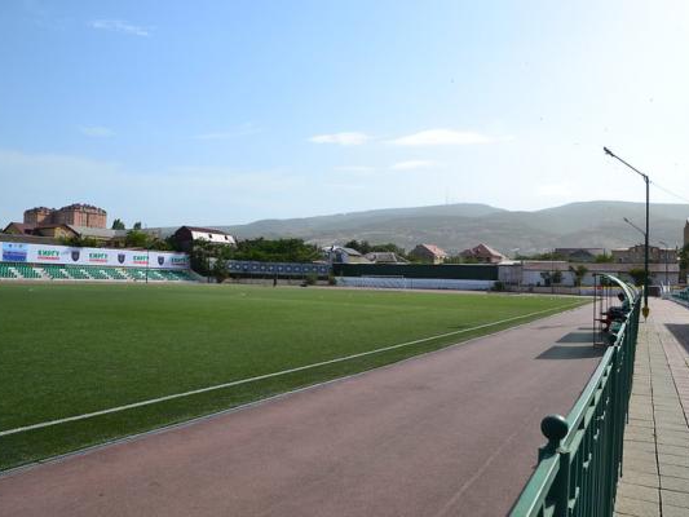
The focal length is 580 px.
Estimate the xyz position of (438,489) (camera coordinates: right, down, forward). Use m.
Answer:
(0.91, 2.24, 5.62)

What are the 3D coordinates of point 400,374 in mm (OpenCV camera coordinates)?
(1145, 2394, 11974)

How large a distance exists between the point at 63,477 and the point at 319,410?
3915 mm

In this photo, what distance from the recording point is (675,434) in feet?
24.7

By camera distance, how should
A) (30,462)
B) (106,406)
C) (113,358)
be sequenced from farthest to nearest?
(113,358)
(106,406)
(30,462)

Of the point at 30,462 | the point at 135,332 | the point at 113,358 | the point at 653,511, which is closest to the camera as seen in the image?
the point at 653,511

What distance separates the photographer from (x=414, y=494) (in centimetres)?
547

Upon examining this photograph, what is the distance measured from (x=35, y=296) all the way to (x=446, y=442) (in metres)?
35.4

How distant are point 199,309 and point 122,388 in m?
20.3

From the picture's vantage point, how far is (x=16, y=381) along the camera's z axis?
9943mm

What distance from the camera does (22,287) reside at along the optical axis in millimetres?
49478

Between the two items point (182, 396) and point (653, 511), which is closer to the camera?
point (653, 511)

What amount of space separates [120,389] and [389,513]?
6201mm

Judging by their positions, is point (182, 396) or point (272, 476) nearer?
point (272, 476)

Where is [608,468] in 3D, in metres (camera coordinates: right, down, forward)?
(1.97, 1.57, 4.37)

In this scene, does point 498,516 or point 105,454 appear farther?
point 105,454

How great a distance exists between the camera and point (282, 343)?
1667 cm

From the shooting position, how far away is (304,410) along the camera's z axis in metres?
8.62

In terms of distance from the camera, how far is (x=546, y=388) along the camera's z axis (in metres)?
10.9

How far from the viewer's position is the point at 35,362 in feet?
39.3

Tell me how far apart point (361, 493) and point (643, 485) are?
8.96 ft

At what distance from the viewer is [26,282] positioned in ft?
206

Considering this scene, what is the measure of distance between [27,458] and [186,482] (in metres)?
1.89
